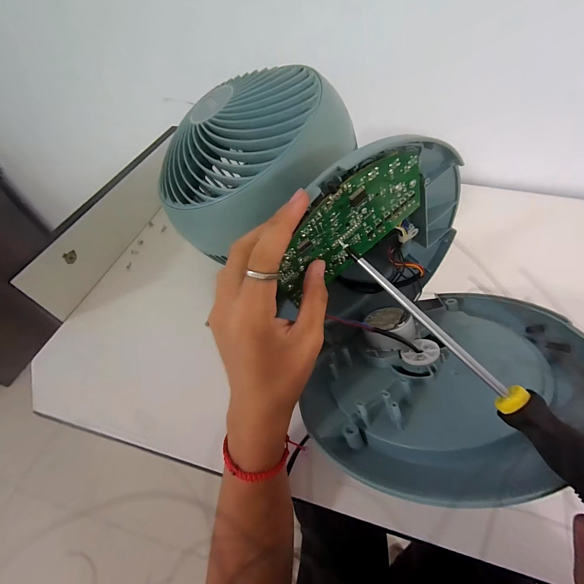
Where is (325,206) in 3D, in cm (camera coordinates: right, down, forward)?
(2.3, -5.9, 19.3)

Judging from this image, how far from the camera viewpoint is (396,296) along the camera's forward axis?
7.00 inches

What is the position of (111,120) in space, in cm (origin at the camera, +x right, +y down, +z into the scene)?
(-76.9, -73.2, 119.1)

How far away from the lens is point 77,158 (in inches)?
45.48

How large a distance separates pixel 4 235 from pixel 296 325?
135.7 cm

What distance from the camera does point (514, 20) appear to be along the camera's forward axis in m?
0.64

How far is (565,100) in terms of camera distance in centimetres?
65.9

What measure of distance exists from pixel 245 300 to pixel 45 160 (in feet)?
4.40

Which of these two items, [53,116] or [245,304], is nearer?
[245,304]

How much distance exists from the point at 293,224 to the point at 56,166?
1.37 meters

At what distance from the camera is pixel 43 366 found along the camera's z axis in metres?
0.35

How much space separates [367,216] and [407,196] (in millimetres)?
43

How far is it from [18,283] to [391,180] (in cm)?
41.6

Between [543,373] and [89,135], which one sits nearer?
[543,373]

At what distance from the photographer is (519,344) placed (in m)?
0.24

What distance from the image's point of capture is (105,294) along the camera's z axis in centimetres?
43.5

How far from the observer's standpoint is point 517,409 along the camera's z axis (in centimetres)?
14.5

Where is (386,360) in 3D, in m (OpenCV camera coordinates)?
(0.090, 0.065, 0.266)

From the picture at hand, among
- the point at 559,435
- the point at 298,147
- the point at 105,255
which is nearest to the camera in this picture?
the point at 559,435

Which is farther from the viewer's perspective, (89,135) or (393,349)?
(89,135)

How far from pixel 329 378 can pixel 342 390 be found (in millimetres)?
20

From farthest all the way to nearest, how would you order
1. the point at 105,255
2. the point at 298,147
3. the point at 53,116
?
the point at 53,116
the point at 105,255
the point at 298,147

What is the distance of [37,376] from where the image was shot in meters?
0.34
